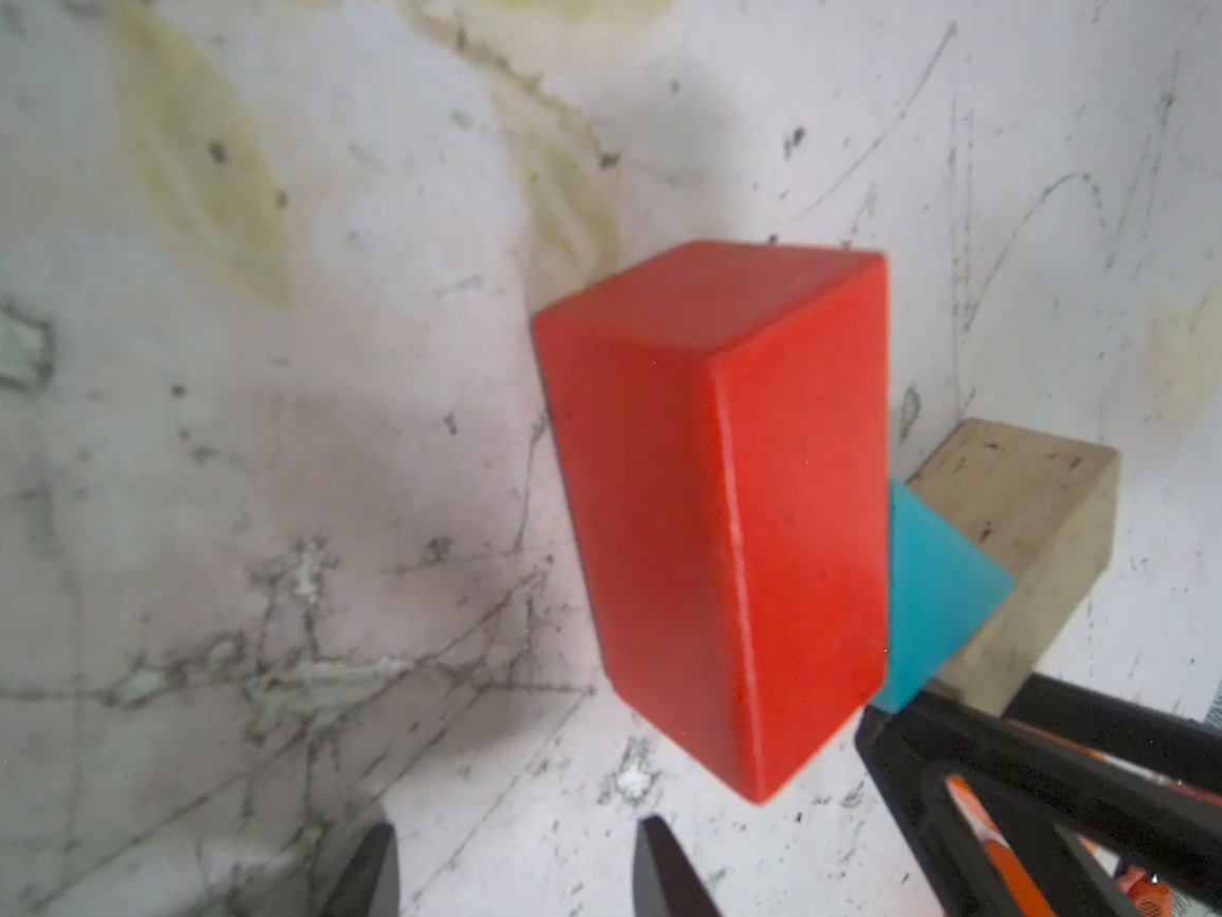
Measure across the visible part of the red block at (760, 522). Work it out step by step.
Actual size ≈ 3.9 cm
Edges: (574, 522), (887, 522)
Size in the image = 887 - 574 = 313 px
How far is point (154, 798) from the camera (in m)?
0.077
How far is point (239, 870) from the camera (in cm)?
8.5
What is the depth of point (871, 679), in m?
0.098
